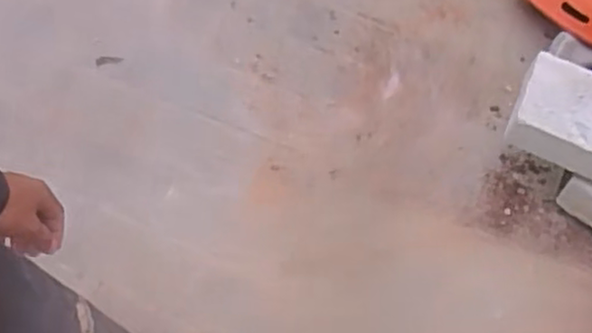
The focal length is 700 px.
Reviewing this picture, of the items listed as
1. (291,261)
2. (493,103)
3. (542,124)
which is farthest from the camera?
(493,103)

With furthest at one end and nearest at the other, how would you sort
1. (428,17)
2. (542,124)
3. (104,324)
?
(428,17), (542,124), (104,324)

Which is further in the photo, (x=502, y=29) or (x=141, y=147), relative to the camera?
(x=502, y=29)

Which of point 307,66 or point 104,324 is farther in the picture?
point 307,66

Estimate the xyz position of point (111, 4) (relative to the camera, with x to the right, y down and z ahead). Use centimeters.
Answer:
(-50.3, -43.9, 192.8)

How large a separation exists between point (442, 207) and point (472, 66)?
16.92 inches

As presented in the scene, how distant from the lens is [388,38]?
185.9 centimetres

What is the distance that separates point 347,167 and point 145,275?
52.7 centimetres

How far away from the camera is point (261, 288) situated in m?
1.456

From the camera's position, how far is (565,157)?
138.5 centimetres

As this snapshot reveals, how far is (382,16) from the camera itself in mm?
1899

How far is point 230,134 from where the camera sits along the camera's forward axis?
5.419 feet

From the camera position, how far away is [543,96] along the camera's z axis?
138.8 cm

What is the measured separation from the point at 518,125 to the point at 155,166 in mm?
779

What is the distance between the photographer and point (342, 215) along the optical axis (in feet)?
5.160

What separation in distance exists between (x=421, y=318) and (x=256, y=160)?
517mm

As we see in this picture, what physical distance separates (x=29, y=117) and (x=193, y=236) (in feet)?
1.537

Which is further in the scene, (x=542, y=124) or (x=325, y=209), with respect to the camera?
(x=325, y=209)

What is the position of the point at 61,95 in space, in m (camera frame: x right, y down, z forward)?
(-0.551, -0.166, 1.649)

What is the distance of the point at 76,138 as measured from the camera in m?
1.568

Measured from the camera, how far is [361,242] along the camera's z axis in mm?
1532

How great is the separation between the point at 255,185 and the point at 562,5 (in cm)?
89.6

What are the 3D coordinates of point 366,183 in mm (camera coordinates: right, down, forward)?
(163, 39, 1614)
